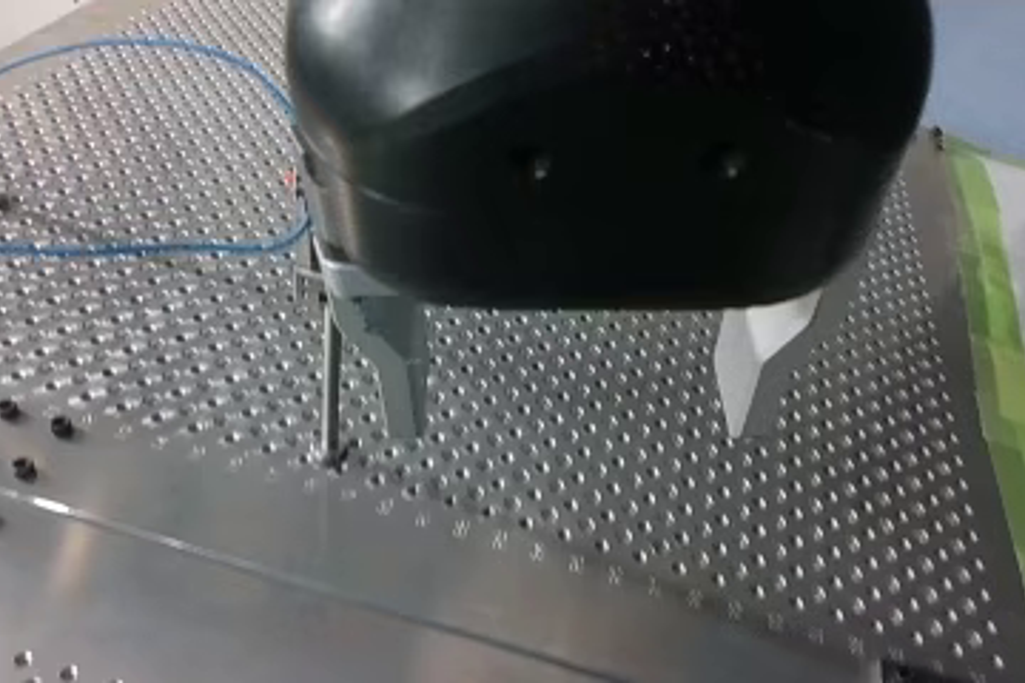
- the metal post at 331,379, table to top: 3.1 inches
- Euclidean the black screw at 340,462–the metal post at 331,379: 2.2 inches
